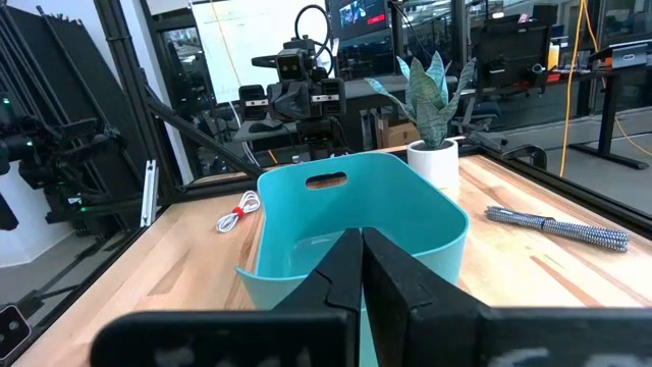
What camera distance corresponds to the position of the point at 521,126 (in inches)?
146.53

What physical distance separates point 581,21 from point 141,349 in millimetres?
3510

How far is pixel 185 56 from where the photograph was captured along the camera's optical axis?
340.0 centimetres

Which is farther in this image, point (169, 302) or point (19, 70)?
point (19, 70)

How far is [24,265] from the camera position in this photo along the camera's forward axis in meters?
2.429

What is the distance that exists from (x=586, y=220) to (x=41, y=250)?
344.2cm

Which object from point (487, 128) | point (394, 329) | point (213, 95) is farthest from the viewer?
point (487, 128)

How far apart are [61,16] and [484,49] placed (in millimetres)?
3216

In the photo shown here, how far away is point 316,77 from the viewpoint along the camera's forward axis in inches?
22.37

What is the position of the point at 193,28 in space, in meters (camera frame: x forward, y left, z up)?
(3.304, 1.405, 1.577)

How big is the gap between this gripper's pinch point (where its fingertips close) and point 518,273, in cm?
33.5

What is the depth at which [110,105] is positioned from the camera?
2758 mm

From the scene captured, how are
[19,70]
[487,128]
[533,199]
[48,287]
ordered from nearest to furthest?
[533,199], [48,287], [19,70], [487,128]

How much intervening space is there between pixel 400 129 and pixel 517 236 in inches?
75.69

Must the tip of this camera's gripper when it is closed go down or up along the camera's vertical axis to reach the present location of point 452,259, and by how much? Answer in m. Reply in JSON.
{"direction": "down", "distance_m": 0.034}

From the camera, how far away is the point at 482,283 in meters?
0.361

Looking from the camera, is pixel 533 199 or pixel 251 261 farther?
pixel 533 199

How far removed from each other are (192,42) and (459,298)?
12.767 ft

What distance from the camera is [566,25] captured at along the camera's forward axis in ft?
8.527

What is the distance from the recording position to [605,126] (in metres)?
2.916

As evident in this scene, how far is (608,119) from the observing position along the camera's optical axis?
2.885m

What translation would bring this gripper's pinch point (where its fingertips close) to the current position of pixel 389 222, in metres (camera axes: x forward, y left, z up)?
(0.329, -0.066, -0.033)

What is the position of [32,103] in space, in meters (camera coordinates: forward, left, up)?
(2.291, 2.110, 0.566)

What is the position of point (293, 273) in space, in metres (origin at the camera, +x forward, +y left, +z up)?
(0.425, 0.049, -0.116)

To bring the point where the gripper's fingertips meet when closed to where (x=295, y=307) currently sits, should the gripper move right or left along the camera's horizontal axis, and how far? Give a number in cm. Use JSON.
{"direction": "left", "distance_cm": 1.7}

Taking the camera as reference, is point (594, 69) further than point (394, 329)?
Yes

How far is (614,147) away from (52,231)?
4980mm
